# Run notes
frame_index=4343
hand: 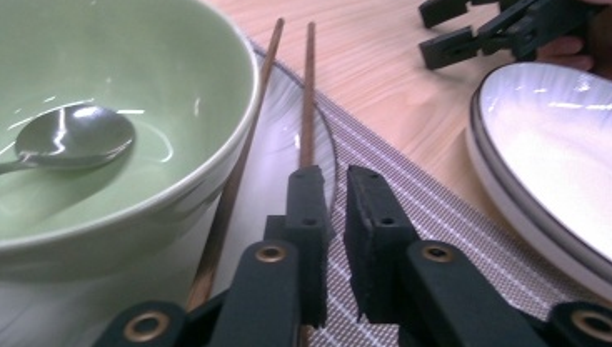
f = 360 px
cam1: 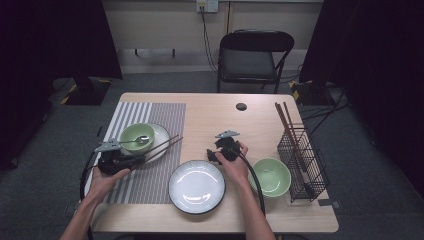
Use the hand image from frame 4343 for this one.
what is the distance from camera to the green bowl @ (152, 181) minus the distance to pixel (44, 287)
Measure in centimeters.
3.0 cm
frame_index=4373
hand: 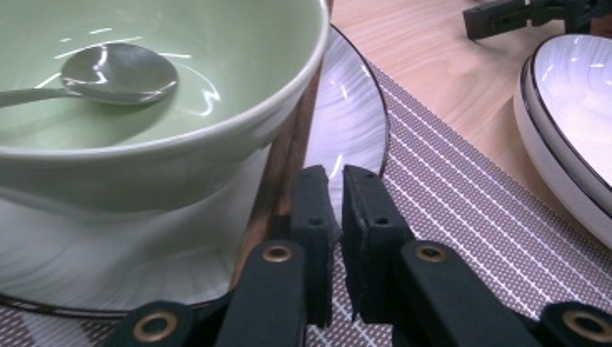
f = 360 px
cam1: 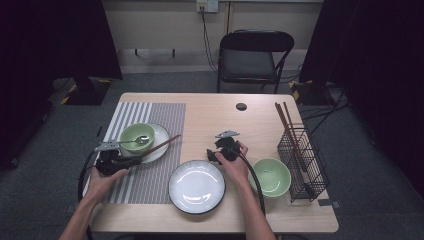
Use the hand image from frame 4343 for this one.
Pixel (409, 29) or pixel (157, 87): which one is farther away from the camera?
pixel (409, 29)
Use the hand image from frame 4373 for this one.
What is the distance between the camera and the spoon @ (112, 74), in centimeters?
13.6 cm
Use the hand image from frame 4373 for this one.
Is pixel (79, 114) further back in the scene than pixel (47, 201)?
yes
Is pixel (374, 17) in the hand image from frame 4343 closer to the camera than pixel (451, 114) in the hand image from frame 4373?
no
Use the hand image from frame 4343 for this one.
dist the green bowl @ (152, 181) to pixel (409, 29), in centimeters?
27.8 cm
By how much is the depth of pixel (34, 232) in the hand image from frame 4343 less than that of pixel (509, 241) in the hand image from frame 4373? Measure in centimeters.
4.0 cm
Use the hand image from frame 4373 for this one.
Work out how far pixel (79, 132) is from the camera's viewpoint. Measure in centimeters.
13.4 cm
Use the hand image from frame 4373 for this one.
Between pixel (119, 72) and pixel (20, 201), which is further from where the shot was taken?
pixel (119, 72)
